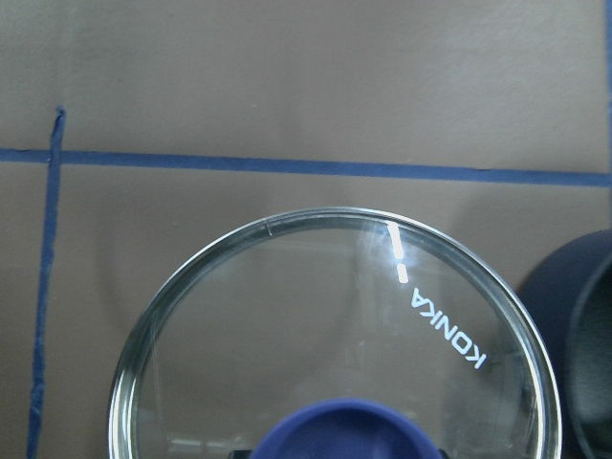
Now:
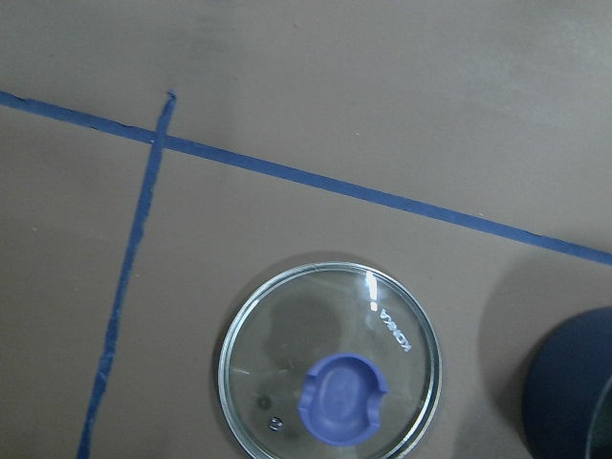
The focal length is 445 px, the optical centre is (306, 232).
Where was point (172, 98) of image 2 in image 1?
[61, 113]
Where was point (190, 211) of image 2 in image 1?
[97, 222]
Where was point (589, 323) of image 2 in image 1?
[564, 255]
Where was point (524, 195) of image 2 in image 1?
[456, 129]
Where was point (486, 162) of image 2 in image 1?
[403, 103]
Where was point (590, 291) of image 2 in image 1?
[565, 220]
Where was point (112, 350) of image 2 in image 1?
[41, 381]
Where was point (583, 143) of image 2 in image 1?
[512, 58]
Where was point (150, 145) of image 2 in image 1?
[47, 164]
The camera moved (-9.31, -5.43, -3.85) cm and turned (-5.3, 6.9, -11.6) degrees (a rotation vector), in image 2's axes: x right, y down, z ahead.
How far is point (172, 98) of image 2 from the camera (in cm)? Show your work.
In image 1: (61, 113)
Lens distortion: small
Corrected for the turn = (61, 113) rotated by (5.3, -6.9, 11.6) degrees = (13, -2)
Disparity in x = 13 - 172 = -159 px
Pixels from centre = 13 - 306 = -293 px
Depth = (focal length * move right - pixels from centre * move ahead) / disparity = (445 * (-9.31) - (-293) * (-3.85)) / (-159) = (-4142.95 - 1128.05) / (-159) = -5271 / (-159) = 33.2 cm
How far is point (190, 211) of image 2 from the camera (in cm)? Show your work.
In image 1: (97, 222)
Lens distortion: small
Corrected for the turn = (97, 222) rotated by (5.3, -6.9, 11.6) degrees = (36, 128)
Disparity in x = 36 - 190 = -154 px
Pixels from centre = 36 - 306 = -270 px
Depth = (focal length * move right - pixels from centre * move ahead) / disparity = (445 * (-9.31) - (-270) * (-3.85)) / (-154) = (-4142.95 - 1039.5) / (-154) = -5182.45 / (-154) = 33.7 cm
